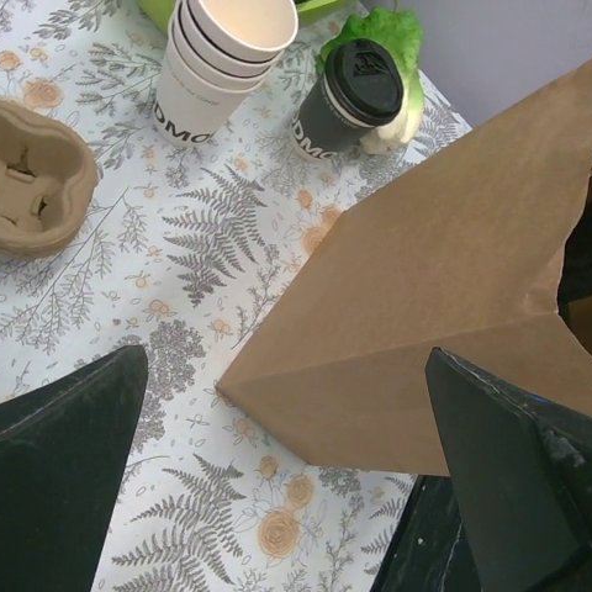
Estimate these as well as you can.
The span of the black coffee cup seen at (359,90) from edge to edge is seven centimetres.
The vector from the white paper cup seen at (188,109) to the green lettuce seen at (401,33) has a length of twenty-eight centimetres.
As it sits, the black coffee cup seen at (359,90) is twelve centimetres tall.
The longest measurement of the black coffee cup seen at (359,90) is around twelve centimetres.
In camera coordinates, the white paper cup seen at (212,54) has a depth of thirty-six centimetres.
